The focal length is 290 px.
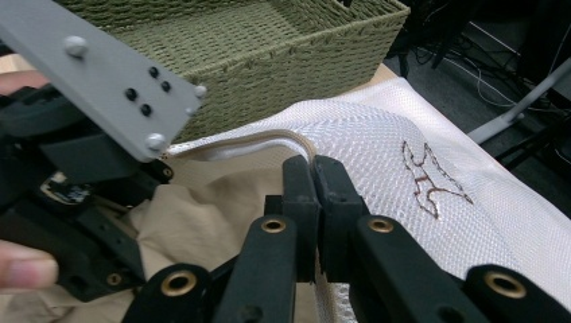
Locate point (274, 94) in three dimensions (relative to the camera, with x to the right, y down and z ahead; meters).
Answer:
(-0.012, -0.075, 0.331)

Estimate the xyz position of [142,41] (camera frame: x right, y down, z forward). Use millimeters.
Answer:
(-210, -177, 427)

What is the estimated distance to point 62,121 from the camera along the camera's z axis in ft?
0.33

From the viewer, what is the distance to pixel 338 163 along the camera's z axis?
0.349 ft

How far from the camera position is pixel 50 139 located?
107mm

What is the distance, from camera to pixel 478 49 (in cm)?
185.3

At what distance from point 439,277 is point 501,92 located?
2.01 m

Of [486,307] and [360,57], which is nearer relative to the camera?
[486,307]

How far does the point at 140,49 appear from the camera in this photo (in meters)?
0.42

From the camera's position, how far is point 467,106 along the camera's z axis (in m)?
1.51

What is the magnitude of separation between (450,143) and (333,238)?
1.320 ft

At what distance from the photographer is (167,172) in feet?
0.60

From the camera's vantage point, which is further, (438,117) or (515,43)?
(515,43)

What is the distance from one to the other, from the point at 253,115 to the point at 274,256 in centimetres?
28.7

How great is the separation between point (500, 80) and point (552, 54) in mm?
242

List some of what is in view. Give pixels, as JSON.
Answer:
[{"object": "mesh bag", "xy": [377, 141]}]

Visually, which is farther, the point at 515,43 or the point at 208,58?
the point at 515,43

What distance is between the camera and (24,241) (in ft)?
0.40
